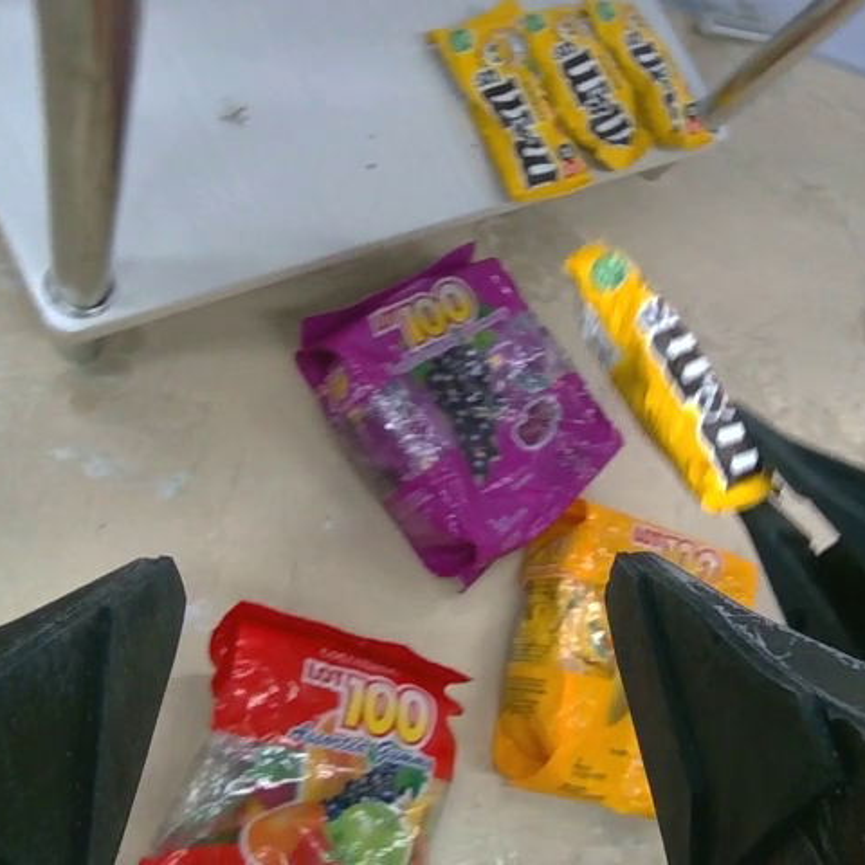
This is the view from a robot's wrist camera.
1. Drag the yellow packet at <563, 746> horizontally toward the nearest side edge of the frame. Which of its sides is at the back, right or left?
left
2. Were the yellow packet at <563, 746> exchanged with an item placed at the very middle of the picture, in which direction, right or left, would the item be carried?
right
